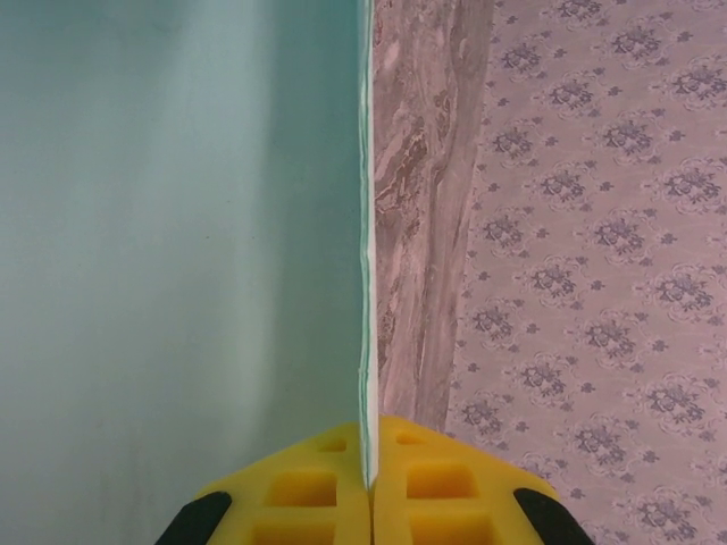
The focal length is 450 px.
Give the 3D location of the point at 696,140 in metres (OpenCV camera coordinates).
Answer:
(0.362, -0.145, 0.479)

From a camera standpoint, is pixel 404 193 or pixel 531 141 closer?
pixel 404 193

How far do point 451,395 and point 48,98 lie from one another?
52.3cm

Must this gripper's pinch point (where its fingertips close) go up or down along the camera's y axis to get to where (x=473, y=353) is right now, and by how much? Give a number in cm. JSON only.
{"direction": "down", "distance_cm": 6.6}

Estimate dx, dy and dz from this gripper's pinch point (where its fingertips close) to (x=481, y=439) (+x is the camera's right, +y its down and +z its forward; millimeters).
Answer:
(140, 168, 445)

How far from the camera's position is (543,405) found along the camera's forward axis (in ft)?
1.680

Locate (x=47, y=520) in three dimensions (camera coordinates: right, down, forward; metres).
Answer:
(-0.100, 0.078, 0.138)

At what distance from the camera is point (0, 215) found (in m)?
0.122

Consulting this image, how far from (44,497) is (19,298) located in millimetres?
64

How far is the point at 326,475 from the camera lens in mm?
71

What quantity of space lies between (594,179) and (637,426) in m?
0.279

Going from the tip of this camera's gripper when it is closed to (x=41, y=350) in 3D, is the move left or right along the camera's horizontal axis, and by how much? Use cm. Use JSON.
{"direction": "left", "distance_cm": 9.9}

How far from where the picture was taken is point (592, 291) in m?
0.505

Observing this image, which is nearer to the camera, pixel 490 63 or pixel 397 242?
pixel 397 242

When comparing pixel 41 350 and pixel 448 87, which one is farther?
pixel 448 87

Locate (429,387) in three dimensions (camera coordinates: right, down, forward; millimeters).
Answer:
(67, 119, 460)

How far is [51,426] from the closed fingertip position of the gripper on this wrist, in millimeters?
109

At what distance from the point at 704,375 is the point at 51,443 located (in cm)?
54.5

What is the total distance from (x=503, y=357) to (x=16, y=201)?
508mm

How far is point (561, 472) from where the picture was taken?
1.623 ft

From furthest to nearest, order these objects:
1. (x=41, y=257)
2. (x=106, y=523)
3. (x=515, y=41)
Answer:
(x=515, y=41)
(x=106, y=523)
(x=41, y=257)

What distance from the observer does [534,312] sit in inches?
20.85

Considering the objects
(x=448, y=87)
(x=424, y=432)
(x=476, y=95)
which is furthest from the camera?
(x=476, y=95)

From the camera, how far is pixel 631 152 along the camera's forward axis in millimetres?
506

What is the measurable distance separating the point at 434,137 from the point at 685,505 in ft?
1.455

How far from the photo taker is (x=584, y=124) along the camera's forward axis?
533 mm

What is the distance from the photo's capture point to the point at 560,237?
20.78 inches
